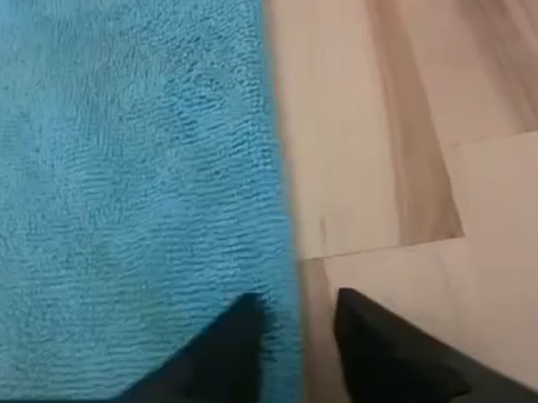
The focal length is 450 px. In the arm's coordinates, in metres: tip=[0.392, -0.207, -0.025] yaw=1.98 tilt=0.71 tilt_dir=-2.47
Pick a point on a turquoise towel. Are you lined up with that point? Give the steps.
Turquoise towel: pixel (50, 215)
Where the gripper would land if lowered straight down: (296, 311)
Offset right in the image ~ -0.060 m
Offset up in the image ~ 0.024 m
Image right, in the arm's axes = (cos(yaw), sin(yaw)) = (cos(1.98), sin(1.98)) = (-0.398, 0.917)
Image up, in the arm's axes = (-sin(yaw), cos(yaw)) = (-0.917, -0.398)
Move = offset right * image right + offset up * image up = -0.060 * (-0.398, 0.917) + 0.024 * (-0.917, -0.398) = (0.002, -0.065) m
Goal = tip + move = (0.392, -0.207) + (0.002, -0.065) = (0.394, -0.272) m
Distance to move = sqrt(0.002**2 + (-0.065)**2) = 0.065 m
Lined up (within 0.02 m)? 0.065 >= 0.02, so no
